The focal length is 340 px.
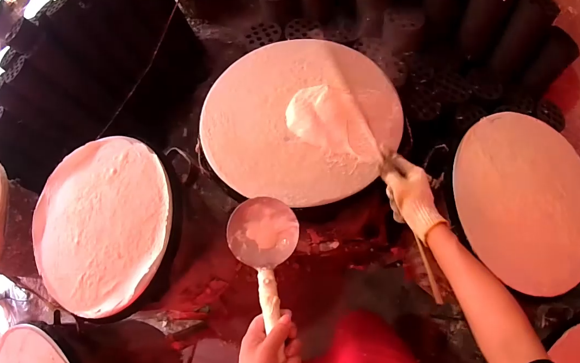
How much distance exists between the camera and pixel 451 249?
401 millimetres

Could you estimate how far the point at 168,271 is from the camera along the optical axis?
585 mm

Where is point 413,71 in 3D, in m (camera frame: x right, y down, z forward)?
(0.291, -0.280, 0.753)

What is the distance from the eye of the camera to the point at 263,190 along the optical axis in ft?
1.853

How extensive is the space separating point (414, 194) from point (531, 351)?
0.270 m

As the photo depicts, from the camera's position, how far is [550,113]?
70.4cm

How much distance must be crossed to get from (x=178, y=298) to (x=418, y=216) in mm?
568

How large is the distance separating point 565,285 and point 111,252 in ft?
2.877

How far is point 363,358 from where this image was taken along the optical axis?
0.518 meters

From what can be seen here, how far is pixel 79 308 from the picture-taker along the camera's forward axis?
1.788 feet

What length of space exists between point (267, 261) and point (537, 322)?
0.653 m

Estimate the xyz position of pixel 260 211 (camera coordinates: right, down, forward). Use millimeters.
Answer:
(-41, 41, 463)

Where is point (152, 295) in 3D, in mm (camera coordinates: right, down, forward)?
(-262, 203, 566)

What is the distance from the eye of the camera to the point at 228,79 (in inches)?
26.62

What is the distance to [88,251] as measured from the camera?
574mm

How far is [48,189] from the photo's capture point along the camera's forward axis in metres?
0.651

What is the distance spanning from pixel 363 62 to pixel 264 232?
41.0cm

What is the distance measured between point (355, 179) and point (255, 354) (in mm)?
340
